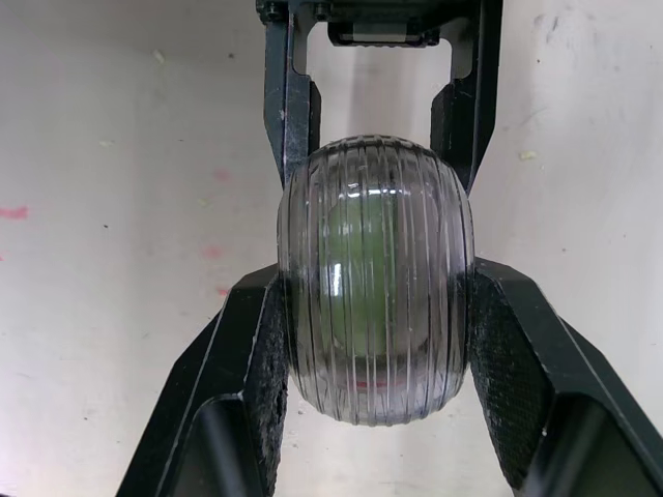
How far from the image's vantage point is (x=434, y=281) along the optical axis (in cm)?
8.3

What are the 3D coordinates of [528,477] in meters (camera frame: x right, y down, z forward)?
(0.032, 0.037, 0.065)

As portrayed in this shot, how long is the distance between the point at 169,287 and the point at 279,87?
0.111m

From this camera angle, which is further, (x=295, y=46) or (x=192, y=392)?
(x=295, y=46)

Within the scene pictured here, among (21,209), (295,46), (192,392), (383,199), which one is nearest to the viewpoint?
(192,392)

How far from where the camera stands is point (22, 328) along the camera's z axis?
0.578ft

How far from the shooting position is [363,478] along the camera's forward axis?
20.6 centimetres

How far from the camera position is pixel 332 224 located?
0.083 metres

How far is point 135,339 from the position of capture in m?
0.183

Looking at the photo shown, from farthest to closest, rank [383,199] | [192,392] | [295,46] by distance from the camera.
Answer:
[295,46] > [383,199] > [192,392]

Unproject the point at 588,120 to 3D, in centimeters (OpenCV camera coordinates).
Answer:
(13.3, -6.6, 20.7)

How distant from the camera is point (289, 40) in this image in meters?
0.110

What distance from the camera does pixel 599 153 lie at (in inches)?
8.28

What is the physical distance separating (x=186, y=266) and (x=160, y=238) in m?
0.017

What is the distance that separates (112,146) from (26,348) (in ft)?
0.319

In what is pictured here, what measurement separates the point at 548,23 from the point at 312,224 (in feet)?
0.627

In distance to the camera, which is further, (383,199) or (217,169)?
(217,169)

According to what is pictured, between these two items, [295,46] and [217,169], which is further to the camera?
[217,169]

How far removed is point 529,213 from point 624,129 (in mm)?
70

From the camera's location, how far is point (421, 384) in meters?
0.086

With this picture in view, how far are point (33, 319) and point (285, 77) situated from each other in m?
0.156

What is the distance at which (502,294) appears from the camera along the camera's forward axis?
74 mm

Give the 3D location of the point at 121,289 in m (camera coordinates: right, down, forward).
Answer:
(-0.094, 0.019, 0.180)
